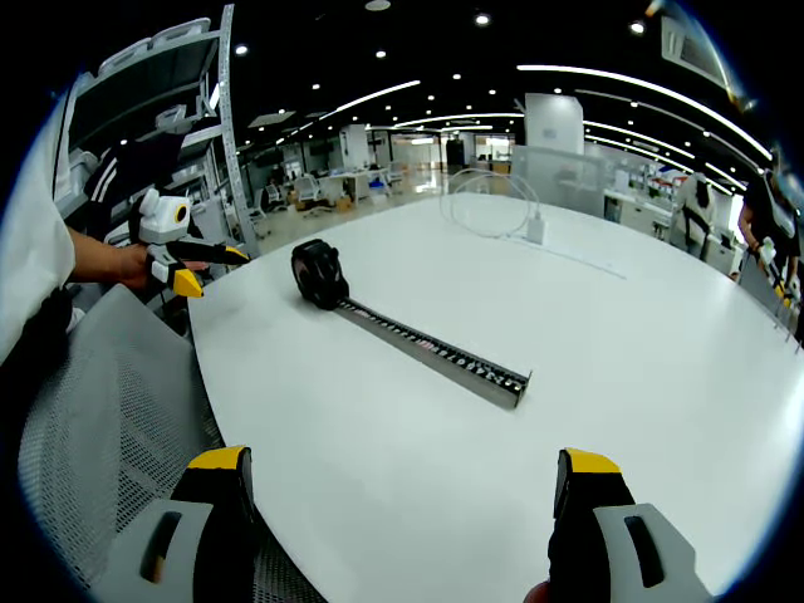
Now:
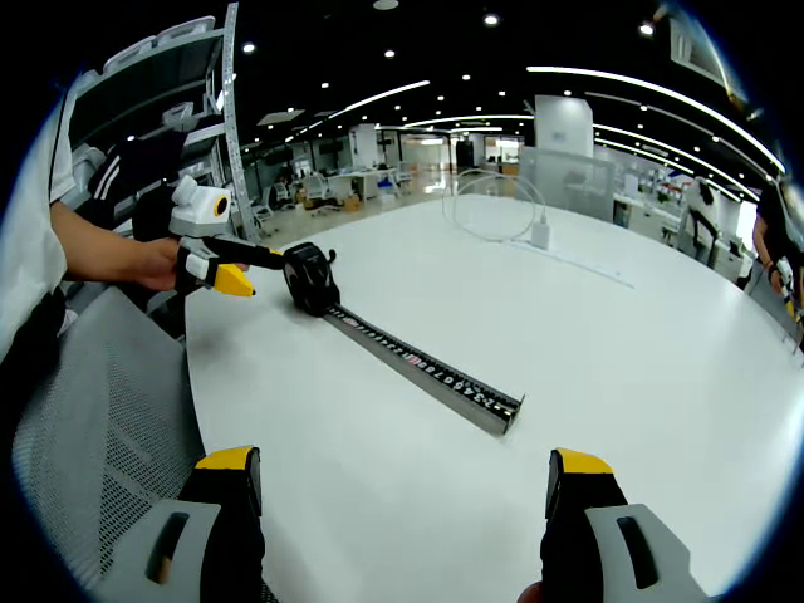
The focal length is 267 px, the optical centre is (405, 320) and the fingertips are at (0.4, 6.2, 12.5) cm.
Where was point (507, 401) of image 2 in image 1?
[516, 377]
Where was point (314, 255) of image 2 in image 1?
[325, 251]
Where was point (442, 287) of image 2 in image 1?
[446, 279]
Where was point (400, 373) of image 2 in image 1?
[413, 358]
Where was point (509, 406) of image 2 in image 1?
[518, 382]
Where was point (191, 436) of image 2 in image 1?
[208, 430]
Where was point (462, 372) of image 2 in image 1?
[473, 354]
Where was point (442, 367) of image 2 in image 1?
[454, 350]
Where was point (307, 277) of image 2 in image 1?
[318, 272]
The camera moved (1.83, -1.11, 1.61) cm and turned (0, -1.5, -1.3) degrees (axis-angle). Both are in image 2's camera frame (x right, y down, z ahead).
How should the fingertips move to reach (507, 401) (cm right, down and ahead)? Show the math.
In image 1: (516, 377)
Lens distortion: small
With the camera's turn undone = (516, 377) rotated by (0, 1.5, 1.3) degrees = (523, 380)
Shift in y = 380 - 401 = -21 px
Pixels from centre = 380 - 320 = 60 px
Depth = (focal length · move down - pixels from centre · move ahead) / shift = (267 · (-1.11) - 60 · 1.61) / (-21) = (-296.37 - 96.6) / (-21) = -392.97 / (-21) = 18.7 cm
Right of the camera ≈ 7.8 cm
Down from the camera ≈ 6.2 cm
From the fingertips = (right, down, depth) - fingertips = (7.8, 6.2, 18.7) - (0.4, 6.2, 12.5) = (7.4, 0.0, 6.2) cm
Would closing now pinch that exact spot? no
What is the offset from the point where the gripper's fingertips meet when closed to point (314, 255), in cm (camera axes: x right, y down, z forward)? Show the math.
In image 1: (325, 251)
Lens distortion: small
With the camera's turn undone = (325, 251) rotated by (0, 1.5, 1.3) degrees = (334, 250)
Shift in x = 334 - 314 = 20 px
Pixels from centre = 334 - 405 = -71 px
Depth = (focal length · move right - pixels from centre · move ahead) / shift = (267 · 1.83 - (-71) · 1.61) / 20 = (488.61 - (-114.31)) / 20 = 602.92 / 20 = 30.1 cm
Right of the camera ≈ -10.9 cm
Down from the camera ≈ -7.8 cm
From the fingertips = (right, down, depth) - fingertips = (-10.9, -7.8, 30.1) - (0.4, 6.2, 12.5) = (-11.3, -14.0, 17.6) cm
Would closing now pinch that exact spot? no
